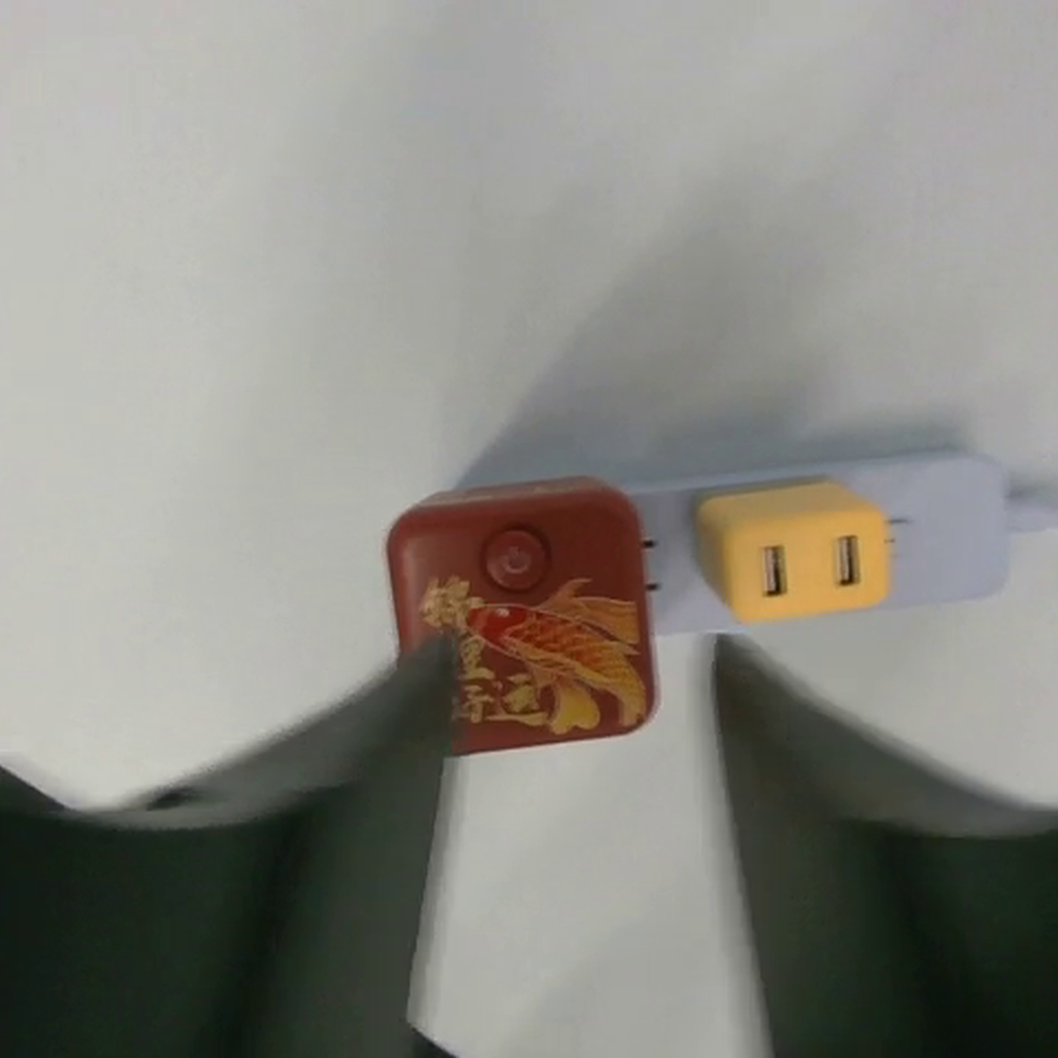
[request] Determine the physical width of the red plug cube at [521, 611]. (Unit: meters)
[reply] about 0.055m
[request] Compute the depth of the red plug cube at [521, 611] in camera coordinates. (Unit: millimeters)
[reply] about 187mm
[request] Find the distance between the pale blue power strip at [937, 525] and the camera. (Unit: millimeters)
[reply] about 250mm
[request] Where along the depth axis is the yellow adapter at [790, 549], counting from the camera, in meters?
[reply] about 0.202m
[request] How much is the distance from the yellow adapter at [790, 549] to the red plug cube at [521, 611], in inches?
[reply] about 2.5in
